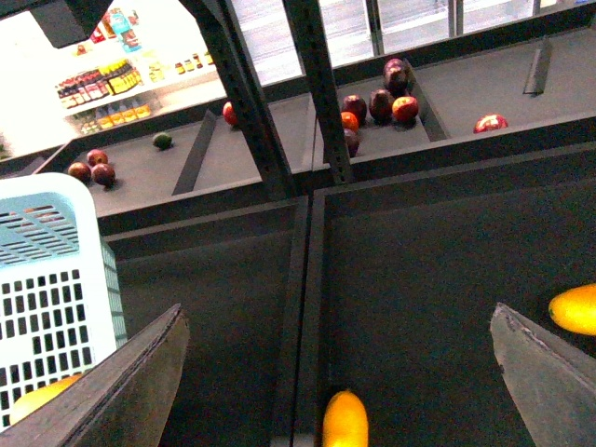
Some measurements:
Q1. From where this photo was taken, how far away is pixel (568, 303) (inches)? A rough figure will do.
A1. 19

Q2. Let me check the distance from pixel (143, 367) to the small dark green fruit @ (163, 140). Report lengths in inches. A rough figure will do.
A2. 57

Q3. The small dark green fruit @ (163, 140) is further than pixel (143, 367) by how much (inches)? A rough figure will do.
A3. 52

